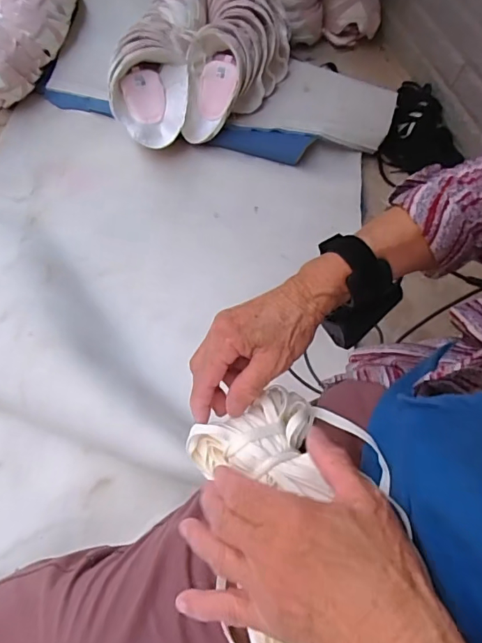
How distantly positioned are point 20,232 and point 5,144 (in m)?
0.280

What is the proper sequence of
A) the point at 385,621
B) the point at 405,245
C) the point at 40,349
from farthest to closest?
the point at 40,349
the point at 405,245
the point at 385,621

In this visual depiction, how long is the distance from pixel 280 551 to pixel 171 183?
2.572 feet

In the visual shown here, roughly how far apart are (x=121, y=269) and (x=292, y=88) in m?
0.570

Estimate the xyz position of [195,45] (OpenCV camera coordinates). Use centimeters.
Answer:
(-9.5, -58.1, 90.1)

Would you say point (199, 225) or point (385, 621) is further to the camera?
point (199, 225)

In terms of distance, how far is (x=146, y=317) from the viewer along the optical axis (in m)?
0.784

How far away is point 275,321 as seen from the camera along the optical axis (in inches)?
13.72

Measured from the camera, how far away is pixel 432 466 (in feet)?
1.038

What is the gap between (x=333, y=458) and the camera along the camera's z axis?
0.297 m

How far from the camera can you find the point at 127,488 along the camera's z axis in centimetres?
68.3

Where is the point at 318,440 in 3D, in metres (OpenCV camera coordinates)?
(0.049, 0.075, 0.309)

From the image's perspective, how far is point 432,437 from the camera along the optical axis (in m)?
0.311

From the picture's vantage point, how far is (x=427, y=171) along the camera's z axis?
1.226 feet

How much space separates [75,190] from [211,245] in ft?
1.050

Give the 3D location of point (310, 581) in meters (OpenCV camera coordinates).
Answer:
(0.034, 0.131, 0.255)

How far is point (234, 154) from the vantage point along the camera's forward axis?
94.1cm

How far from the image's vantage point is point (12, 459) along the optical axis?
2.316 feet

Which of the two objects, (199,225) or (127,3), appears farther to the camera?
(127,3)

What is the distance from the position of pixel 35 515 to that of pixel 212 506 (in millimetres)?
480

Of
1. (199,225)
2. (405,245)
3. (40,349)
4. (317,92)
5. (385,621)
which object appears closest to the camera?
(385,621)

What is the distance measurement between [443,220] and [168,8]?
0.897 metres

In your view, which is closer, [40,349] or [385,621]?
[385,621]
